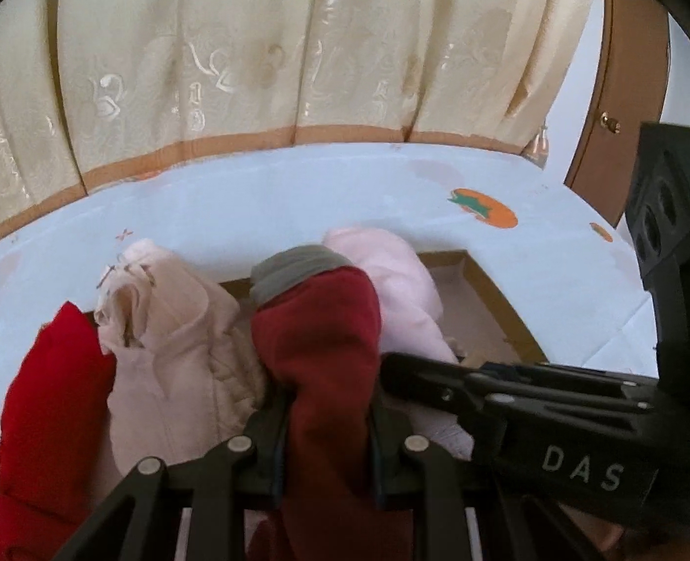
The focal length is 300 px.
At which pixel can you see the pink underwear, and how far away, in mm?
(386,275), 144 mm

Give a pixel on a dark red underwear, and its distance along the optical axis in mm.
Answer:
(316,339), 97 mm

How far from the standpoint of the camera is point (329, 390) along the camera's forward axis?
8.6 cm

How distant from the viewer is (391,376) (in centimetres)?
11.4

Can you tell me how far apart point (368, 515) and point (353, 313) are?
66 mm

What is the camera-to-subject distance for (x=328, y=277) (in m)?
0.11

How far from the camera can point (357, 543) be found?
62mm

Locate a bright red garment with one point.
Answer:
(51,393)

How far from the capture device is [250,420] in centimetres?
8.3

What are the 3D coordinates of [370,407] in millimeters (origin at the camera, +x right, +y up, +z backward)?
(8, -40, -90)

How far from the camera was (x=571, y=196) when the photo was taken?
0.44 metres

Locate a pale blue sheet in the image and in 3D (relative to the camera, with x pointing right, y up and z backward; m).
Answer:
[287, 201], at (-0.056, 0.079, -0.290)

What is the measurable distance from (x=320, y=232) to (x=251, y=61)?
26.0 cm

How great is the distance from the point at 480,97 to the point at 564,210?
0.24 meters

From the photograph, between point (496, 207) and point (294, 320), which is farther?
point (496, 207)

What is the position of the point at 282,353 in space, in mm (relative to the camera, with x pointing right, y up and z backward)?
(-21, -24, -96)

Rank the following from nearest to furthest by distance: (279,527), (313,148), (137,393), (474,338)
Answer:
(279,527), (137,393), (474,338), (313,148)

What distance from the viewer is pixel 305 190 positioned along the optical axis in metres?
0.31

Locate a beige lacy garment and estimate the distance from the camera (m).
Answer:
(174, 339), 0.098 m

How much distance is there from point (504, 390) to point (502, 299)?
11.7cm

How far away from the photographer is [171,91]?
0.28m
